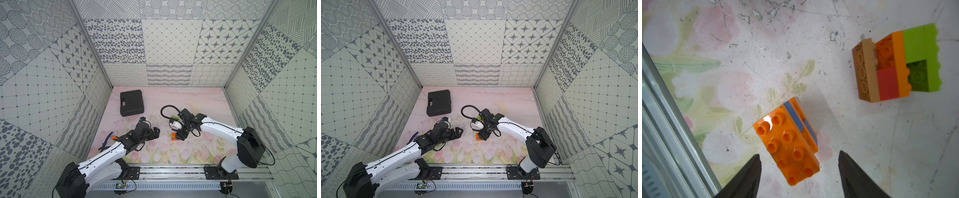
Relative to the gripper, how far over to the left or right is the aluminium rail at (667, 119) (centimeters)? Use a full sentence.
To be in line with the aluminium rail at (667, 119), the fingertips should slide 22.5 centimeters to the left.
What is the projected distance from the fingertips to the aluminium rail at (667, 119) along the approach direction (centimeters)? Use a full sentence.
To be level with the aluminium rail at (667, 119), the gripper must still advance 8.8 centimeters.
